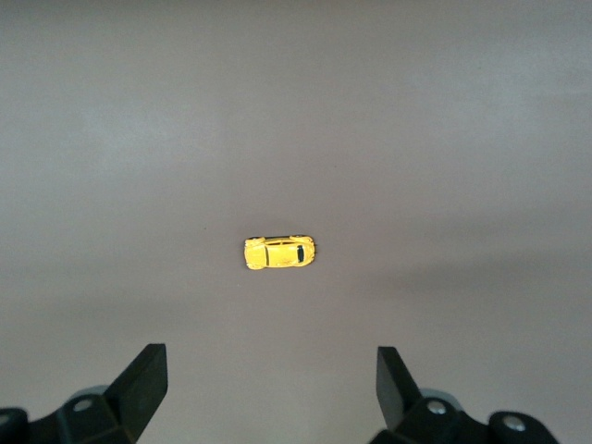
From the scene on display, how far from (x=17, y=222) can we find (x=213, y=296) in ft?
1.087

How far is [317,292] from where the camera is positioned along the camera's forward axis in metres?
0.567

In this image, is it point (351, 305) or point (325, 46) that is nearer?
point (325, 46)

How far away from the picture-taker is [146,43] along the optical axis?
0.508 m

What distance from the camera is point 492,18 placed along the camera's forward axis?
0.487 metres

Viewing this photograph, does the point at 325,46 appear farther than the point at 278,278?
No

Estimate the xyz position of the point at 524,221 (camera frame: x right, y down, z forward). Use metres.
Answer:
(0.341, -0.003, 0.534)

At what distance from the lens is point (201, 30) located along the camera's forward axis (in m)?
0.503

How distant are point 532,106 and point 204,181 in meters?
0.488

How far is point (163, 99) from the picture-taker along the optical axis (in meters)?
0.521

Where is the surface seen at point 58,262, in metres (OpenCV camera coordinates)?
(-0.385, 0.062, 0.571)

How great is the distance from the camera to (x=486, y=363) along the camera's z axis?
576 mm

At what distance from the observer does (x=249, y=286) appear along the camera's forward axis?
1.866 feet

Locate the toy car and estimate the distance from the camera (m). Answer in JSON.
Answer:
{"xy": [280, 252], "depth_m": 0.520}

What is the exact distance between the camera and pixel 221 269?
1.854ft

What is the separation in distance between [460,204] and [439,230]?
1.91 inches

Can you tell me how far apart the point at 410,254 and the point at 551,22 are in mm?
373
